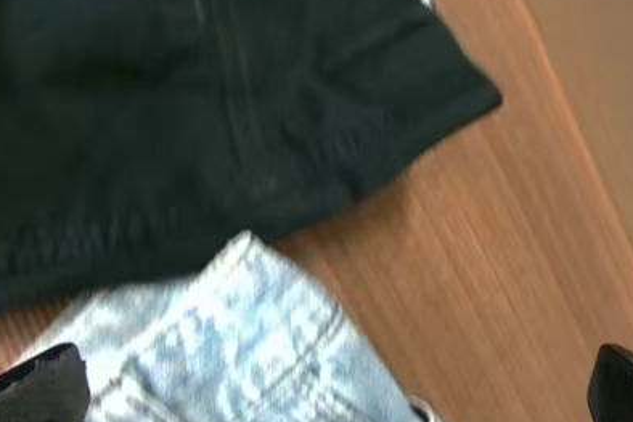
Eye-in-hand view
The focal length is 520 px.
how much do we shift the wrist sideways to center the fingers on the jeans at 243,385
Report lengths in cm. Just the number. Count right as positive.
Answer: -3
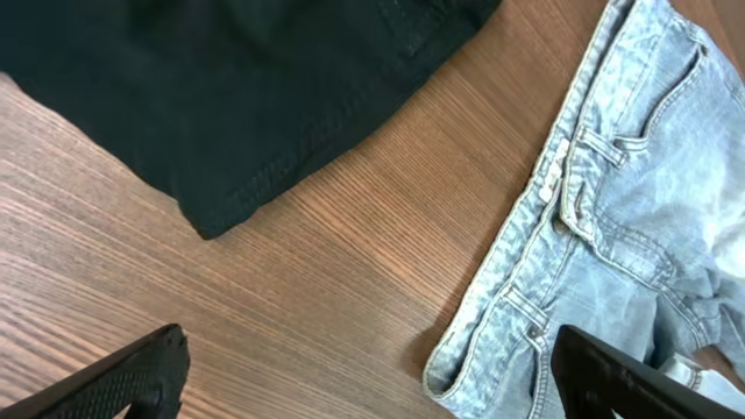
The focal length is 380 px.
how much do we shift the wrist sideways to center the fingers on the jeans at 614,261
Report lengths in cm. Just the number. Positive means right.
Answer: 20
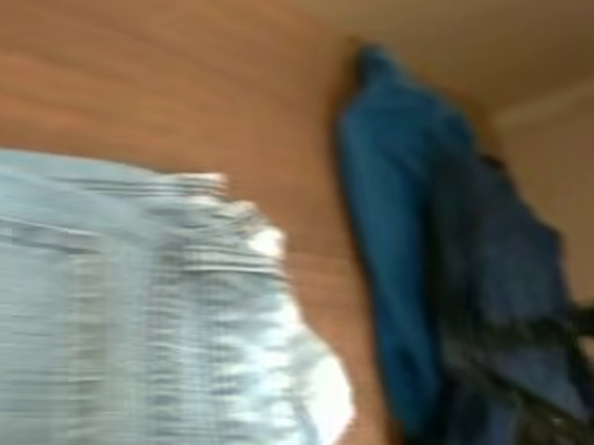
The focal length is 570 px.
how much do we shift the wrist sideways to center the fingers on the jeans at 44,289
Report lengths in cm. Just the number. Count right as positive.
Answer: -9
